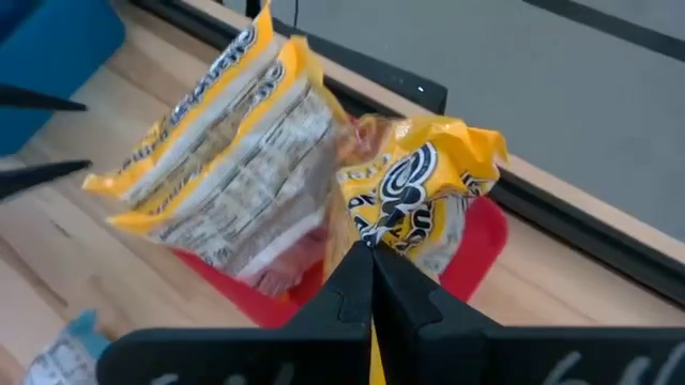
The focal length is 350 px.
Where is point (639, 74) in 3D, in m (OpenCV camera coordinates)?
(0.846, -0.338, 0.975)

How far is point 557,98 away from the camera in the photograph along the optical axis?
0.991 m

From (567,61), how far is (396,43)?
509 mm

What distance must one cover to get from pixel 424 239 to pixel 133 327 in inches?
9.88

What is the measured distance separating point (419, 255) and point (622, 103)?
117.2 cm

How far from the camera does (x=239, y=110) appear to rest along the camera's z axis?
0.159m

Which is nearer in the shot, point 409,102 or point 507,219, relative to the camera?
point 507,219

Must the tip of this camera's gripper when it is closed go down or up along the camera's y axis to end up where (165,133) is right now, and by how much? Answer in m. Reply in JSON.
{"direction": "up", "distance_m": 0.048}

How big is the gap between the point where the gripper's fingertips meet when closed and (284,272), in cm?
10.4

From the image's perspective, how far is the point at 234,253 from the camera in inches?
6.93

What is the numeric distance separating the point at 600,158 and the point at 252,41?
1086mm

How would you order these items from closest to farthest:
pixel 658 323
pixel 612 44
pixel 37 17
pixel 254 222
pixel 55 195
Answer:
1. pixel 254 222
2. pixel 658 323
3. pixel 37 17
4. pixel 55 195
5. pixel 612 44

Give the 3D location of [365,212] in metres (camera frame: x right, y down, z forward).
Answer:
(0.007, 0.005, 0.101)

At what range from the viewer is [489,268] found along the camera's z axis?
0.235m

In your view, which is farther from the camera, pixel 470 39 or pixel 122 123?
pixel 470 39

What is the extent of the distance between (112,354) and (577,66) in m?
1.268

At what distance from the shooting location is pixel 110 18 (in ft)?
1.018

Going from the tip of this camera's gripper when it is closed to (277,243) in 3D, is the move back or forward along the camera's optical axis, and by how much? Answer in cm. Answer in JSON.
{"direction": "forward", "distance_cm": 6.6}

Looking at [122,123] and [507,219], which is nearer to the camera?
[507,219]

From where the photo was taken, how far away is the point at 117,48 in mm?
329

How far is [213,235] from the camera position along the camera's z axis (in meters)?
0.170

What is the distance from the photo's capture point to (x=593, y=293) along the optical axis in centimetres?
22.3

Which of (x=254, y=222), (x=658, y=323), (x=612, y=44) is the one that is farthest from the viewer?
(x=612, y=44)

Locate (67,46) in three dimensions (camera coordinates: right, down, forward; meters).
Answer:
(-0.232, -0.126, 0.294)

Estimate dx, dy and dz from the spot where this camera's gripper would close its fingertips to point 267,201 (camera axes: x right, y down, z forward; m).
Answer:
(-0.045, -0.015, 0.055)

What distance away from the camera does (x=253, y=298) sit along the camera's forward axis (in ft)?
0.814

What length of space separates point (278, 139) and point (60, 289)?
251mm
